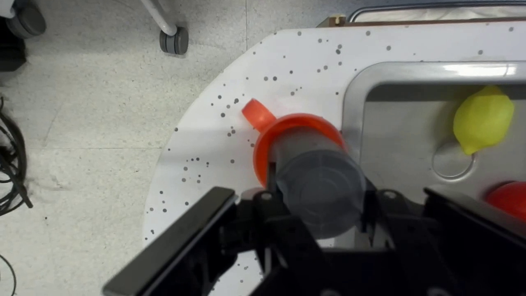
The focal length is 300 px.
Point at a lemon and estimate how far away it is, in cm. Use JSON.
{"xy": [485, 112], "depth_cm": 24.4}
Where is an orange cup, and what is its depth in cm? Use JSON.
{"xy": [256, 118], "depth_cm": 21.2}
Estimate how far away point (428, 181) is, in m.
0.295
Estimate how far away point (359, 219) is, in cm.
14.0
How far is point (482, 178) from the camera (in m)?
0.291
